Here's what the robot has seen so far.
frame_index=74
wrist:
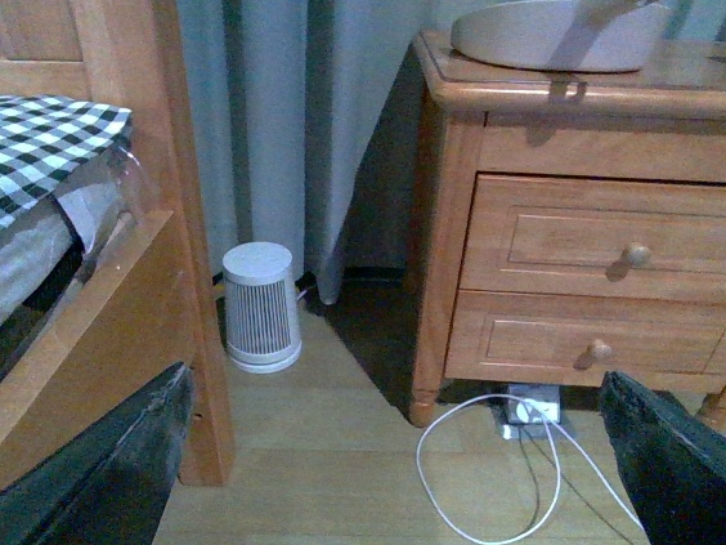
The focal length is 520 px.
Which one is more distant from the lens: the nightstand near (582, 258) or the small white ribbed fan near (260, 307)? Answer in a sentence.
My answer is the small white ribbed fan.
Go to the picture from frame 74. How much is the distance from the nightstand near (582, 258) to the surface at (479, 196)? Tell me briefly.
Best guess: 5.8 inches.
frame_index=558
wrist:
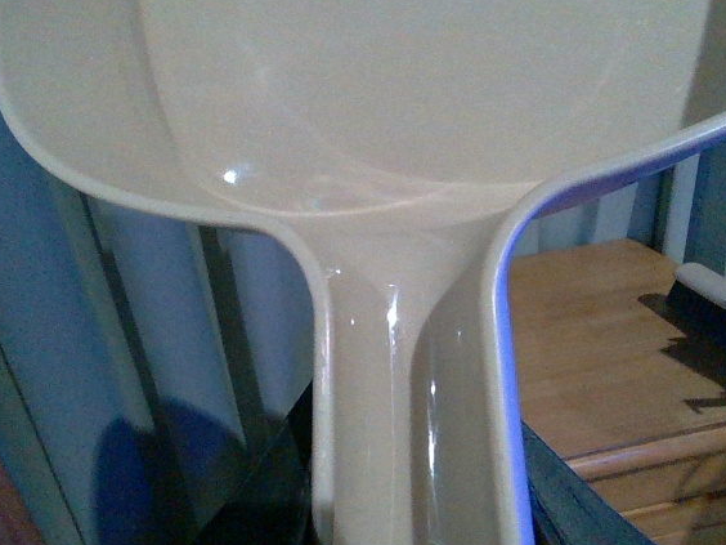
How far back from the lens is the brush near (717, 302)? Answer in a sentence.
The brush near (717, 302) sits about 22.5 inches away.
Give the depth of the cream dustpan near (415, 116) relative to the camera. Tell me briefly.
Looks like 6.5 inches.
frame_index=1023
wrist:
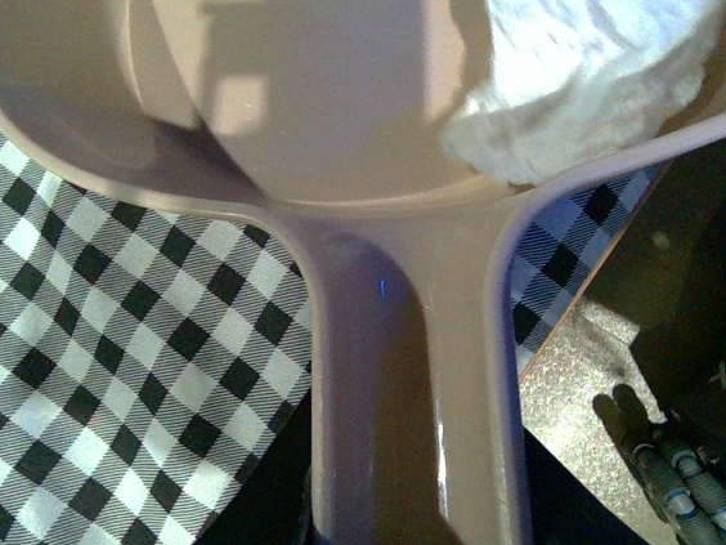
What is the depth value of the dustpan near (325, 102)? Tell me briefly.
6.4 inches.
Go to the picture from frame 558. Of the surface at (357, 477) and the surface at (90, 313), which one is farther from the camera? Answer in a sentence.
The surface at (90, 313) sits farther back.
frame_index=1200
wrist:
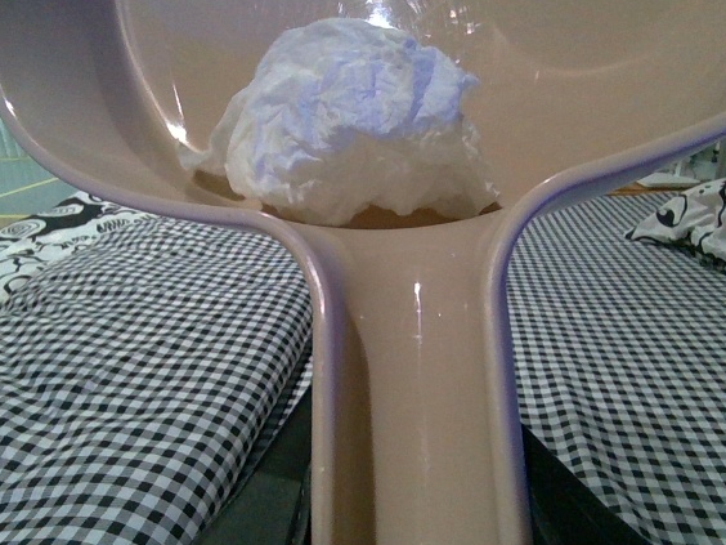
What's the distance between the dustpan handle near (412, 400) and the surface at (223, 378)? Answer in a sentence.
I get 20.7 inches.
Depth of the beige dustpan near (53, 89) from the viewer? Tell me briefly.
Looks like 5.9 inches.
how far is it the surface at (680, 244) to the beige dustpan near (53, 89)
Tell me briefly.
About 50.9 inches.
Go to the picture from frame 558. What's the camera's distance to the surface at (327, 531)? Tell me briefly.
2.6 inches from the camera.
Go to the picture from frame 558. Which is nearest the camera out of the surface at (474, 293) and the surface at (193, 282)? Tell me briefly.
The surface at (474, 293), I think.
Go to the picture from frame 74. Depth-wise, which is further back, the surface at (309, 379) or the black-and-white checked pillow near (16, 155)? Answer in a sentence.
It's the surface at (309, 379).
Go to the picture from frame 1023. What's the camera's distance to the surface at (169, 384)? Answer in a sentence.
That's 6.0 inches.
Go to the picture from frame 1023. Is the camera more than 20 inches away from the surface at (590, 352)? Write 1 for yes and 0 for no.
1
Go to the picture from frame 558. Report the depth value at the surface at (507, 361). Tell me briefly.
2.7 inches, roughly.
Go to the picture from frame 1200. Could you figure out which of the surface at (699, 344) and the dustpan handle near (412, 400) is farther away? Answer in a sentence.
The surface at (699, 344) sits farther back.
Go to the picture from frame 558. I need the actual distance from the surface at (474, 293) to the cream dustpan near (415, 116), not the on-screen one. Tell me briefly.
roughly 4.2 inches
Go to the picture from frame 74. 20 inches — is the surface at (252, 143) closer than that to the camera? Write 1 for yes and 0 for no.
0
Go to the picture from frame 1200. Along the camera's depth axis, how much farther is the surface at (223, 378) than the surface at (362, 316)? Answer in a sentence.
I'd say 19.1 inches.
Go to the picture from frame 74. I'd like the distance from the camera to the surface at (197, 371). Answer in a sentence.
It's 21.3 inches away.
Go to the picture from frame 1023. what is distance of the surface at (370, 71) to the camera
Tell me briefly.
Around 6.3 inches.
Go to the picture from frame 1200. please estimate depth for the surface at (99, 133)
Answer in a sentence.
It's about 6.0 inches away.
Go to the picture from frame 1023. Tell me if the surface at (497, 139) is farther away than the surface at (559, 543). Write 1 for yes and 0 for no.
1
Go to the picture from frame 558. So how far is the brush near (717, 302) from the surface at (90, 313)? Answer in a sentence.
I'd say 29.7 inches.
